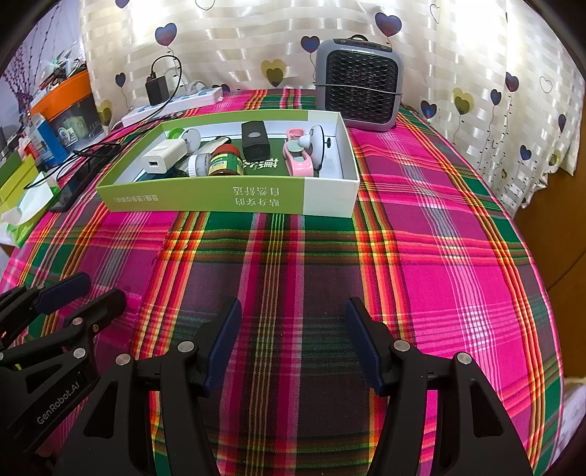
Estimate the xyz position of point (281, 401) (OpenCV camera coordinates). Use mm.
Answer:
(-5, 78, 93)

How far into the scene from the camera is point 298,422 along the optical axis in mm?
86

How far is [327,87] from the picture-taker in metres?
0.24

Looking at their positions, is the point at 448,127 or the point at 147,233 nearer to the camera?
the point at 147,233

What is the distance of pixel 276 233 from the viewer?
0.16 metres

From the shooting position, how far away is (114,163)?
0.26 metres

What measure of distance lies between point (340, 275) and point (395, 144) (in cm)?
22.7

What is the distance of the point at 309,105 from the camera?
35.5cm

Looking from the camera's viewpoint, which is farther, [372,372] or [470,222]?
[470,222]

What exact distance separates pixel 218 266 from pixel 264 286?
0.04 metres

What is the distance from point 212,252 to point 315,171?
11.4 cm

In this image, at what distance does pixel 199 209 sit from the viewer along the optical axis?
172 mm

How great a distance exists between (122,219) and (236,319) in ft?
0.54

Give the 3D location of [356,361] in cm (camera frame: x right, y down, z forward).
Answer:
(3.5, 6.2, 10.6)

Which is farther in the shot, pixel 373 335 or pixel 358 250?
pixel 358 250

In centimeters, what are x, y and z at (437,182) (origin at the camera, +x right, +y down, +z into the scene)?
(16.4, -7.1, 20.7)

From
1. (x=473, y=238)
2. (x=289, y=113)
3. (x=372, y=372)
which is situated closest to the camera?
(x=372, y=372)

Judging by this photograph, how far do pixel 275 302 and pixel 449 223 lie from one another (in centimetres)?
16.6

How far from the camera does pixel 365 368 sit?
8.0 cm

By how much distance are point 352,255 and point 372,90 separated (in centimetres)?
22.8

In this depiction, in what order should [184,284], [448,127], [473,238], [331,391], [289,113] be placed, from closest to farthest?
[331,391], [184,284], [473,238], [289,113], [448,127]

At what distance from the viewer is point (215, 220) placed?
0.17 meters

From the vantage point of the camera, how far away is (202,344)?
76 mm
